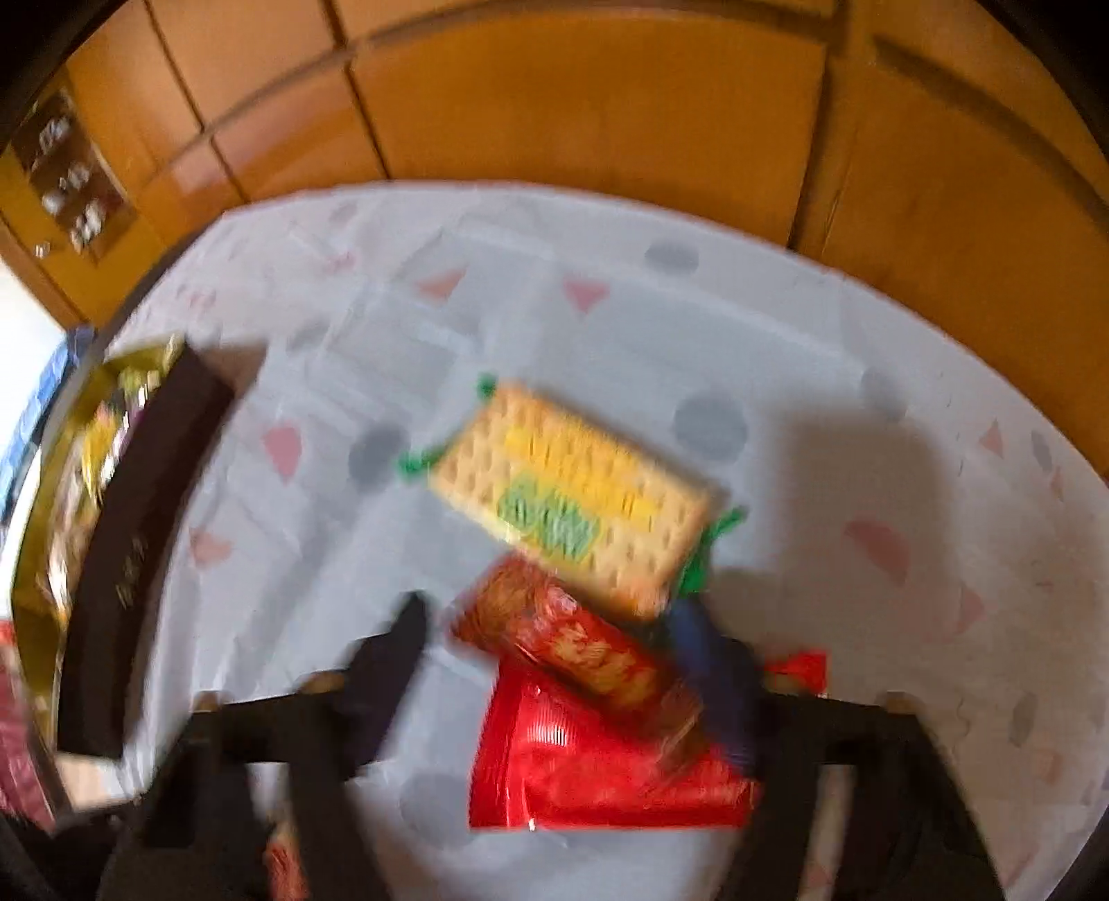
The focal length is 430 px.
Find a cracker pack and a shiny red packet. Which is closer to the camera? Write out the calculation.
Cracker pack: pixel (569, 500), depth ≈ 13.3 cm
Shiny red packet: pixel (590, 728), depth ≈ 10.7 cm
Compare the depths: 10.7 < 13.3
Answer: shiny red packet
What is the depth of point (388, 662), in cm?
8.3
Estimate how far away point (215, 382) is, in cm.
19.4
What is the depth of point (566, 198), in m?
0.24
